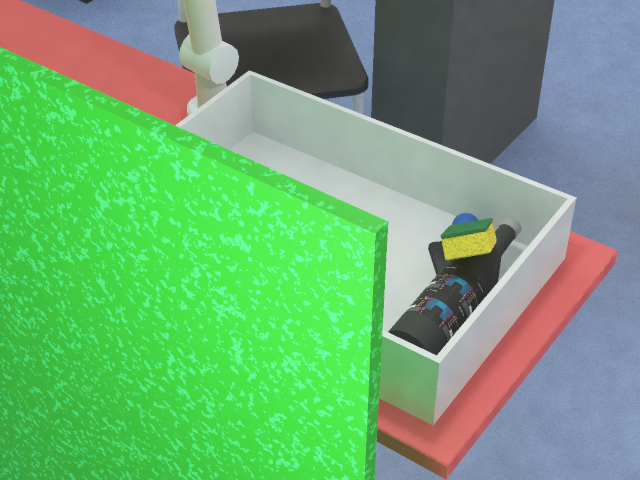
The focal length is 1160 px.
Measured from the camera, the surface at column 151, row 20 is 3.95 m away.
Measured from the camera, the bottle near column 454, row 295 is 1.60 m away.
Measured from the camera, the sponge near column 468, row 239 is 1.58 m away.
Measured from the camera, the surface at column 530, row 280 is 1.66 m away.
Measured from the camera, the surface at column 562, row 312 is 1.69 m away.
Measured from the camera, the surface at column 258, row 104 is 1.97 m away.
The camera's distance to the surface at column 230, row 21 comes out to 3.05 m.
